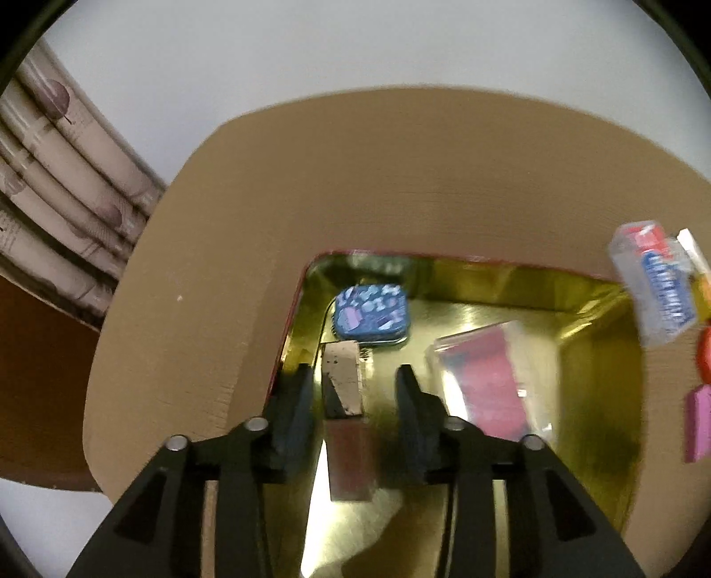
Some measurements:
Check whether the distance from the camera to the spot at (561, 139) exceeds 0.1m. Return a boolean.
true
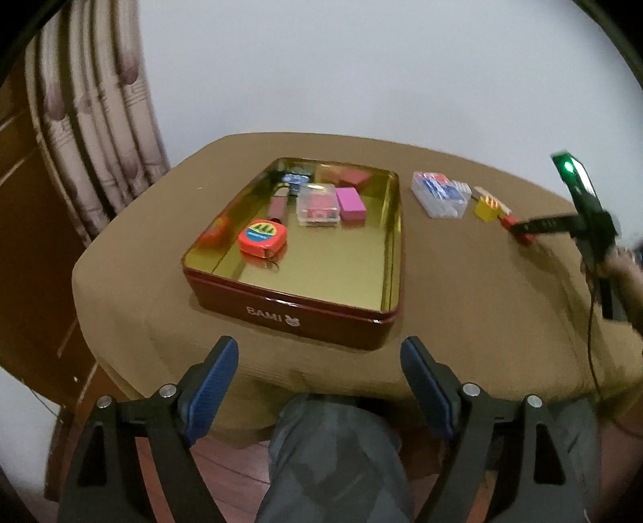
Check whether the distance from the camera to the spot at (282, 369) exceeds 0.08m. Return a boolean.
true
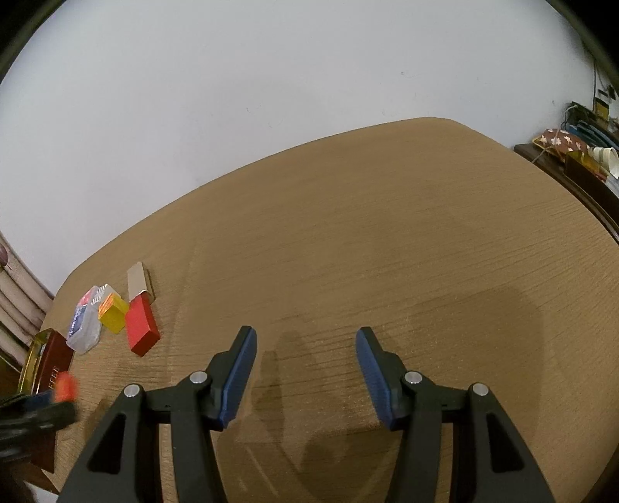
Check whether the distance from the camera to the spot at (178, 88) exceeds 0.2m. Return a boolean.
true
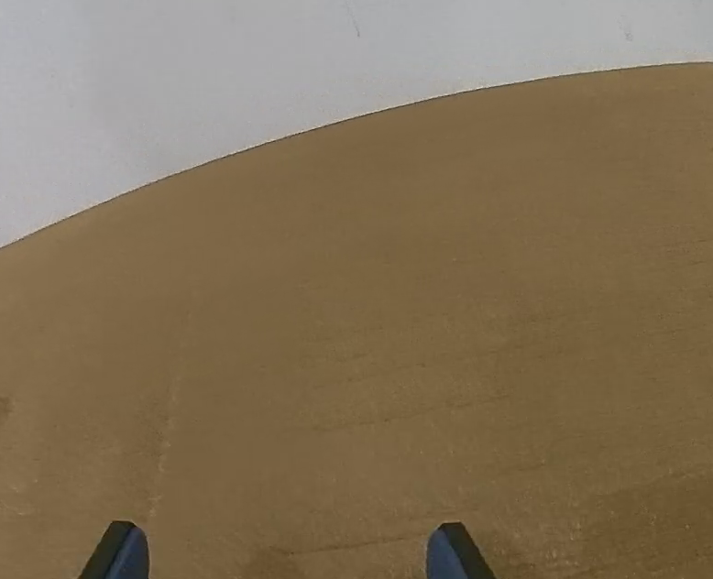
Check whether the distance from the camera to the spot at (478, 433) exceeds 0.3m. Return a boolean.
false
